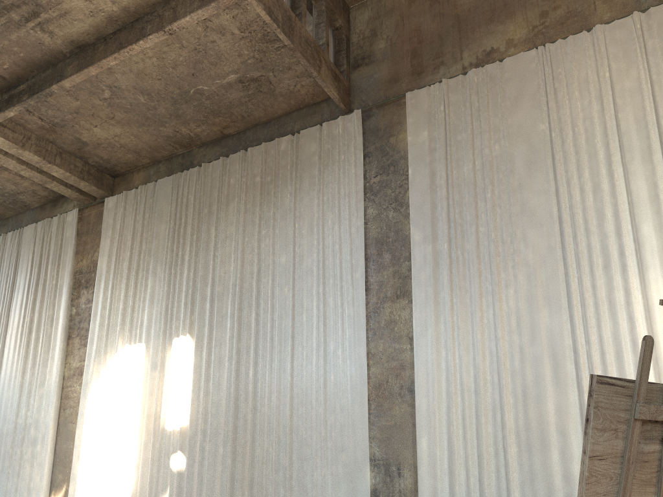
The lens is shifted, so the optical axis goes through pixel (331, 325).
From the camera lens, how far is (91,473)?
513 inches

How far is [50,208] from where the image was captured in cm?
1682

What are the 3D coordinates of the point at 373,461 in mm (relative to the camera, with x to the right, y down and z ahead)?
(725, 2356, 9877)

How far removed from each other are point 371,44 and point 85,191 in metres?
8.38

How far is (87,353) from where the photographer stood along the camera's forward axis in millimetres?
14097

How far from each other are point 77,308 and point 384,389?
9.23 metres

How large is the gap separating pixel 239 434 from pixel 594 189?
7.71 m

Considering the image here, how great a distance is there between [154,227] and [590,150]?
9.84 m

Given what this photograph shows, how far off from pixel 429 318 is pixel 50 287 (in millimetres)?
10969

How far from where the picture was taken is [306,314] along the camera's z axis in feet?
36.5

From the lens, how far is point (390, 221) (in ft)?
35.7

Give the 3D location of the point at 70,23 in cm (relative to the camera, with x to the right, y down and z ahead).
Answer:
(-476, -551, 1039)

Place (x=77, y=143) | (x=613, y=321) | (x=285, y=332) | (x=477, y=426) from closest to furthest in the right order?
1. (x=613, y=321)
2. (x=477, y=426)
3. (x=285, y=332)
4. (x=77, y=143)

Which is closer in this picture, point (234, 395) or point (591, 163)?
point (591, 163)

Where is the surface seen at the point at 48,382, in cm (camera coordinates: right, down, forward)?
(-725, 147, 1457)

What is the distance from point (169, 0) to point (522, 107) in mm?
6415

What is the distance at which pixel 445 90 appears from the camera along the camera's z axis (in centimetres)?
1070

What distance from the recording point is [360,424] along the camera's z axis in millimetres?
10000

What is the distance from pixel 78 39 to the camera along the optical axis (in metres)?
10.8

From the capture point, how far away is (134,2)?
32.6 ft

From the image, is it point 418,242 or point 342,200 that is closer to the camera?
point 418,242

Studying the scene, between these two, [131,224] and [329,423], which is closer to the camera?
[329,423]

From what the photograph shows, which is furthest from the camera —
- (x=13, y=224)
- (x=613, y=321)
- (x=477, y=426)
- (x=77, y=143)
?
(x=13, y=224)
